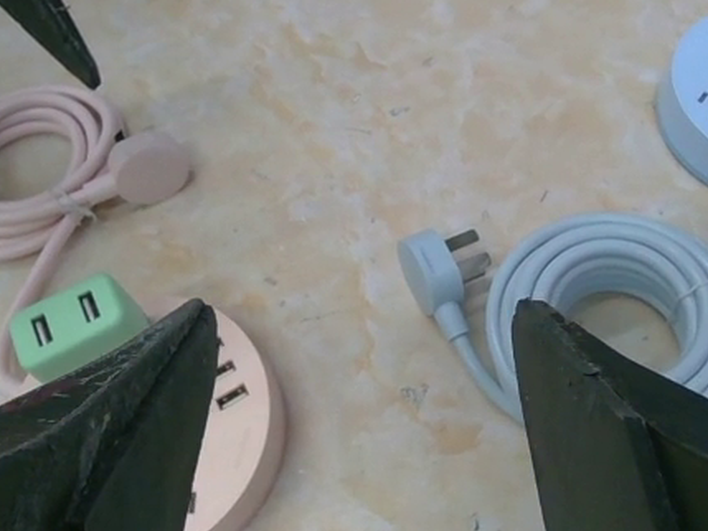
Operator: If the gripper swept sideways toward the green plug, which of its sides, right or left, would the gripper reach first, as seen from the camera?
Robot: right
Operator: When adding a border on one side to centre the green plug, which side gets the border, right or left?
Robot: left
